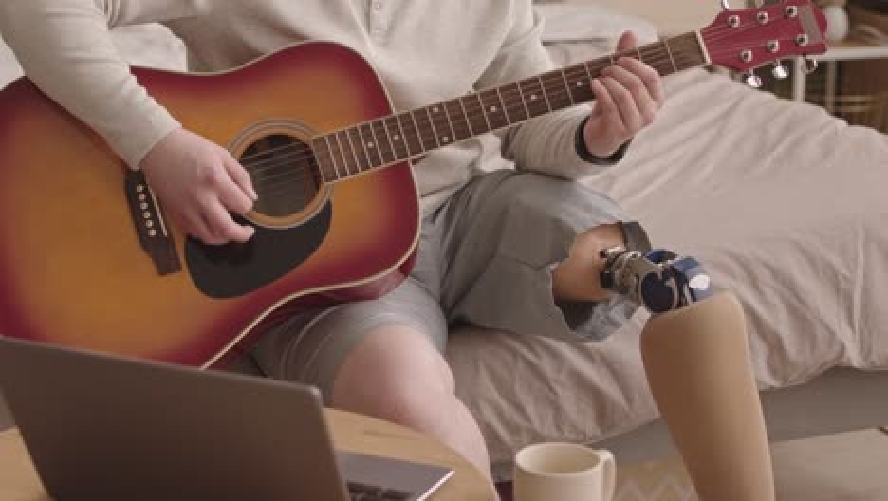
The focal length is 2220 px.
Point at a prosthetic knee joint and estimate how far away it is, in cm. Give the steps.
Pixel: (655, 278)
Opposite edges: (604, 268), (712, 289)
Size in pixels = √((712 − 604)² + (289 − 268)²) = 110 px
Physical size ≈ 14.0 cm
Depth = focal length × physical size ÷ size in pixels = 2220 × 14.0 ÷ 110 = 282.5 cm
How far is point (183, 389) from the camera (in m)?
2.17
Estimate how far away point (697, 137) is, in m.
3.75
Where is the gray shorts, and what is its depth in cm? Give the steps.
Pixel: (469, 278)
Opposite edges: (257, 361), (625, 217)
Size in pixels = √((625 − 257)² + (361 − 217)²) = 395 px
Physical size ≈ 53.0 cm
Depth = focal length × physical size ÷ size in pixels = 2220 × 53.0 ÷ 395 = 297.9 cm
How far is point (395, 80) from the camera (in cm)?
302.4
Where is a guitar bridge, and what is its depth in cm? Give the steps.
Pixel: (150, 224)
Opposite edges: (129, 171), (169, 274)
Size in pixels = √((169 − 129)² + (274 − 171)²) = 110 px
Physical size ≈ 14.0 cm
Depth = focal length × physical size ÷ size in pixels = 2220 × 14.0 ÷ 110 = 282.5 cm
